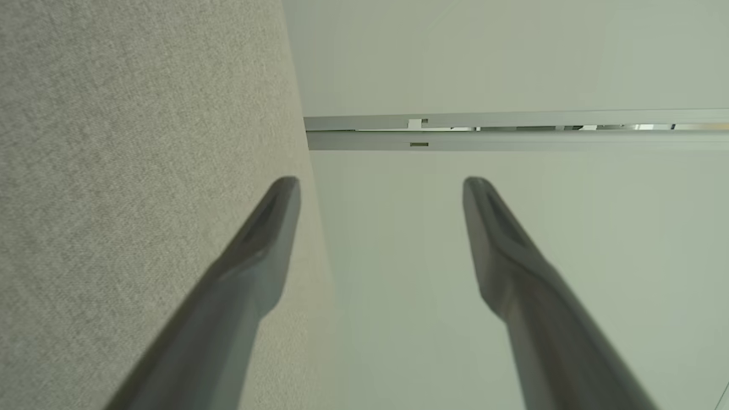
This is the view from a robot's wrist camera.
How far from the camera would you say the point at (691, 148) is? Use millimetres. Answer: 703 millimetres
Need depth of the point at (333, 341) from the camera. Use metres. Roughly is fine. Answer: 0.57 metres
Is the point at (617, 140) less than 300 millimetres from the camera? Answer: no
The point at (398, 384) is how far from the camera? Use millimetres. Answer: 1164 millimetres
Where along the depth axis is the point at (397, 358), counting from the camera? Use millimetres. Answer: 1111 millimetres
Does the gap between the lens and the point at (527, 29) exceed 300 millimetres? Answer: yes
